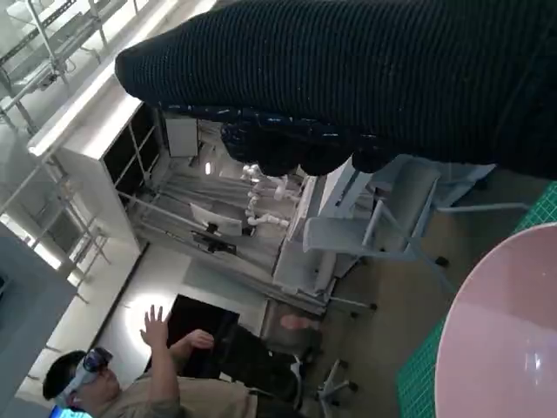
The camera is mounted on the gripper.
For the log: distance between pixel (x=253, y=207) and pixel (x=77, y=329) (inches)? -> roughly 94.1 in
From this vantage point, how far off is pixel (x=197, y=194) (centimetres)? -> That's 466.1 cm.
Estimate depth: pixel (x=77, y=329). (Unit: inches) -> That's 151.2 in.
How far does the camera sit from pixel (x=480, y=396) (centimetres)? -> Somewhere near 29.2 cm.
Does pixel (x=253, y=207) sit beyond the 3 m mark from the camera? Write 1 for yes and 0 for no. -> 1
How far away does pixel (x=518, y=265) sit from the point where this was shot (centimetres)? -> That's 25.9 cm.
